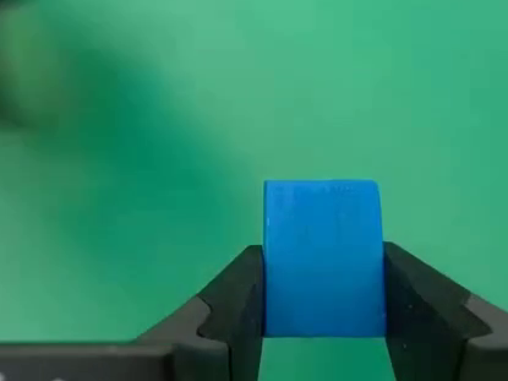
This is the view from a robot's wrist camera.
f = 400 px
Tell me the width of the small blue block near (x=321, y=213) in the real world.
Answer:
It's about 2.8 centimeters across.
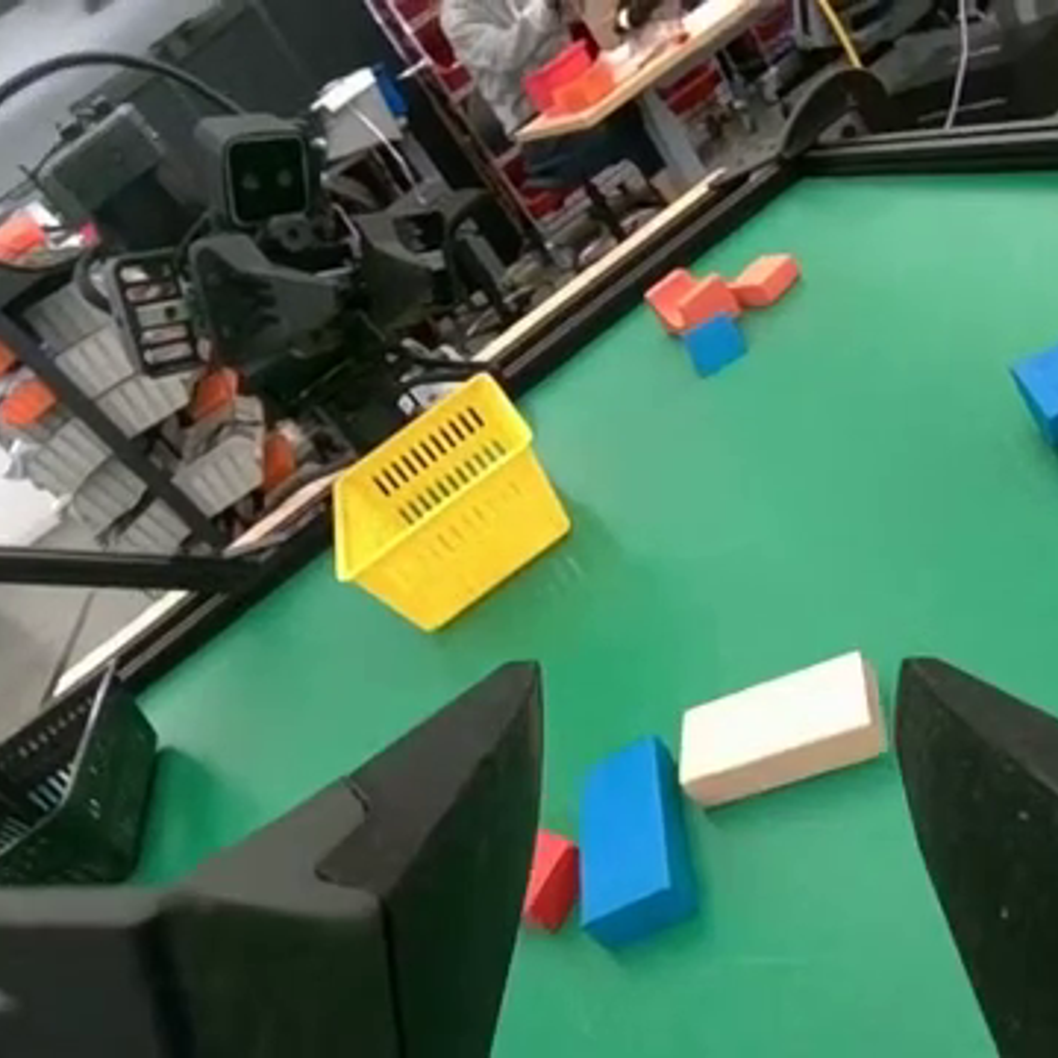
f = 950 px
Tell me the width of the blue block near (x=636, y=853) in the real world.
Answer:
It's about 3.3 centimeters across.
